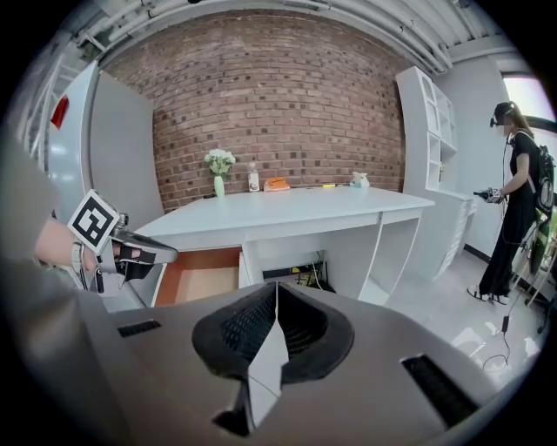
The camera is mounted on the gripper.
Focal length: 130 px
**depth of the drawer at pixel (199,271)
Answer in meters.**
about 0.455 m

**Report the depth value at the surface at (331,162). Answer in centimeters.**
about 88.7 cm

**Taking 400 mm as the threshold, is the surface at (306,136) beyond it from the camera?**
yes

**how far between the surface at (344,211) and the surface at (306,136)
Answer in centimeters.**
about 72.7 cm

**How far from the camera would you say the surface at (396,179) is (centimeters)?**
about 100.6 cm

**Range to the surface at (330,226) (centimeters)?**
about 41.2 cm

